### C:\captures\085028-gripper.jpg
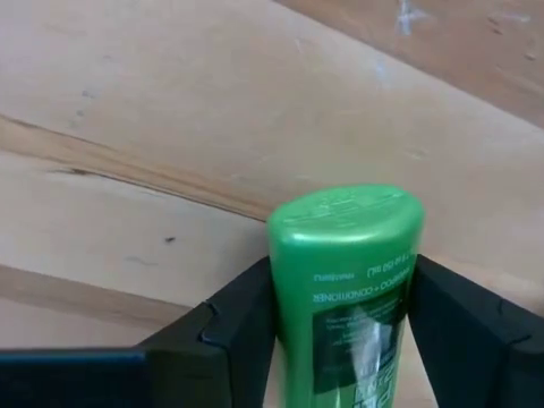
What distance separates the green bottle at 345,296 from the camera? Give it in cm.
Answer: 7.9 centimeters
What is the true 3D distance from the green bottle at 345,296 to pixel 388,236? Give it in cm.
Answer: 1.6 centimeters
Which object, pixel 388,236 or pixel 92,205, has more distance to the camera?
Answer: Pixel 92,205
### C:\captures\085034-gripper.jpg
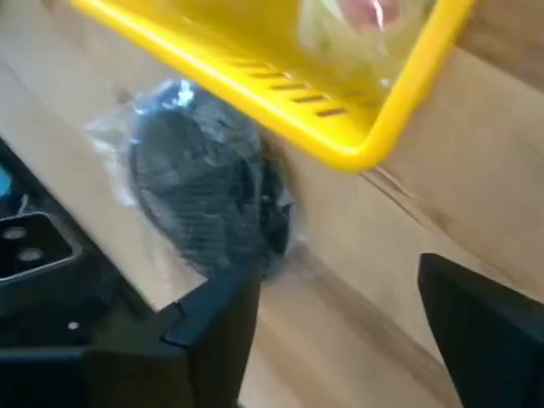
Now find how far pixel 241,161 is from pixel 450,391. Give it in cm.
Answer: 11.4 centimeters
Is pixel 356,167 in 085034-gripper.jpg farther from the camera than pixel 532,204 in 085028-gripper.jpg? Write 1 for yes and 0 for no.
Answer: 0
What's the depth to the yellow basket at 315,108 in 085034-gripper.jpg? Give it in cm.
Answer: 8.7 centimeters
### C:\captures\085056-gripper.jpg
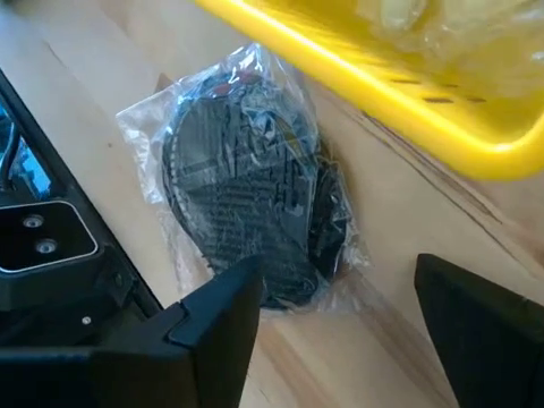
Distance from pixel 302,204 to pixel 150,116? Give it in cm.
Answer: 10.4 centimeters
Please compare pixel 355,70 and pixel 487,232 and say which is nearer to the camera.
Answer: Pixel 355,70
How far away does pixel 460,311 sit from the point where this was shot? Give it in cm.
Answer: 7.7 centimeters
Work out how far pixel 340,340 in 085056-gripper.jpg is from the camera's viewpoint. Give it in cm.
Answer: 12.9 centimeters
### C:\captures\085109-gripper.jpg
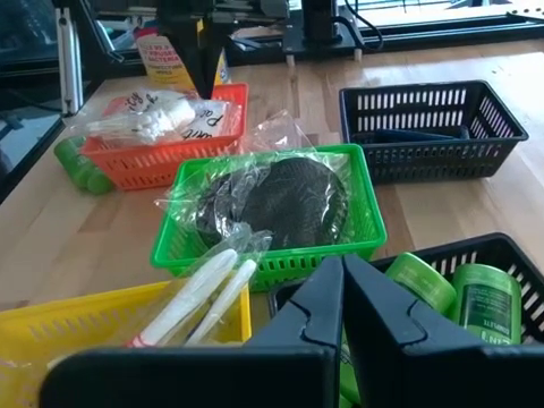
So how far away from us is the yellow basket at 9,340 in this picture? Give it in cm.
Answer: 22.5 centimeters
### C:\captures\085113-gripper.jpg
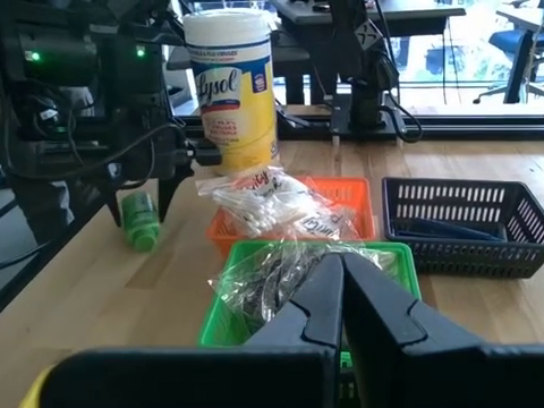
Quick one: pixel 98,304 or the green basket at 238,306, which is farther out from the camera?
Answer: Pixel 98,304
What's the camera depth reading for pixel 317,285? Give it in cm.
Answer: 8.1 centimeters
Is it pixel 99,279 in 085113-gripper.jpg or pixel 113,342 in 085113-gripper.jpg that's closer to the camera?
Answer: Pixel 113,342 in 085113-gripper.jpg
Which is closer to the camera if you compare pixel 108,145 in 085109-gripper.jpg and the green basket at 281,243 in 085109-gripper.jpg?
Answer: The green basket at 281,243 in 085109-gripper.jpg
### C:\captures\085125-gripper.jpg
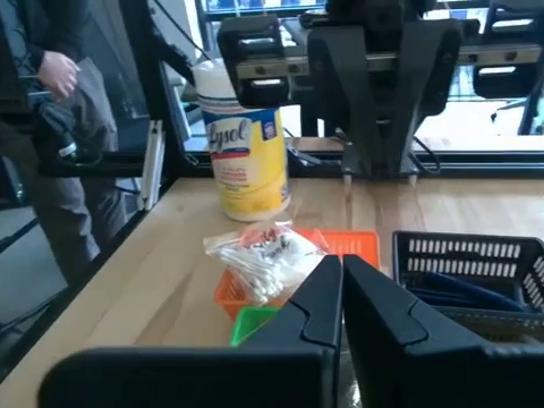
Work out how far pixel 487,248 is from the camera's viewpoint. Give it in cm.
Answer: 37.5 centimeters
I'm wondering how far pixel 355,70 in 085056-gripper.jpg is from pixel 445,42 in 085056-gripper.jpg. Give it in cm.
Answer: 5.0 centimeters
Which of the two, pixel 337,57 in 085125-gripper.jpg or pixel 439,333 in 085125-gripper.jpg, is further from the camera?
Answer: Pixel 337,57 in 085125-gripper.jpg
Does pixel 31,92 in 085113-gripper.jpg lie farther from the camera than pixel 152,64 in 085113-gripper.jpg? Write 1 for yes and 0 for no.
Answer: 1
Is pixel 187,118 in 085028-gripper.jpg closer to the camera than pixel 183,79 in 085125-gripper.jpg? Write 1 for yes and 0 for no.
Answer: 1
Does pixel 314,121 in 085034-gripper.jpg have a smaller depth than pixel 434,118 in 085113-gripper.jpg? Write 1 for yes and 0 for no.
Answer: 1
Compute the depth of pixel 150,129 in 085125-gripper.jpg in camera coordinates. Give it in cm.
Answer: 63.5 centimeters
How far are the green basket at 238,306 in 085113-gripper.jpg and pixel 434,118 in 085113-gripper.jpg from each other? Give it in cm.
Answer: 53.6 centimeters
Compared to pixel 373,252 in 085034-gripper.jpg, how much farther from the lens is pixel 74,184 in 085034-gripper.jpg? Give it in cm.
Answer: 10.5 centimeters
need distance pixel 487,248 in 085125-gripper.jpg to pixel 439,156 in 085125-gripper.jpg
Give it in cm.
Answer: 29.3 centimeters
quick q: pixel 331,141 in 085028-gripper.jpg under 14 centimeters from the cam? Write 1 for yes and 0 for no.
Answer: 1
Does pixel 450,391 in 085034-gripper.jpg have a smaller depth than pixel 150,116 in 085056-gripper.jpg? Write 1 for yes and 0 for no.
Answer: 1
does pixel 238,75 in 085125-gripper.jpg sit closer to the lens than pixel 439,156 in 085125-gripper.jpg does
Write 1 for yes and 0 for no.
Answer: 1
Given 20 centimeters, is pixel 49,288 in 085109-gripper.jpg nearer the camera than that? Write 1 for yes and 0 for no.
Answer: 0
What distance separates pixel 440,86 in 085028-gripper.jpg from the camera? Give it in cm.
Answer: 8.3 centimeters
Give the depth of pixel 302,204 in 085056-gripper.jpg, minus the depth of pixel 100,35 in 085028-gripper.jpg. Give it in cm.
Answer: 4.3 centimeters
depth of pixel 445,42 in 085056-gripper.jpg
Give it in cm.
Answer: 9.0 centimeters
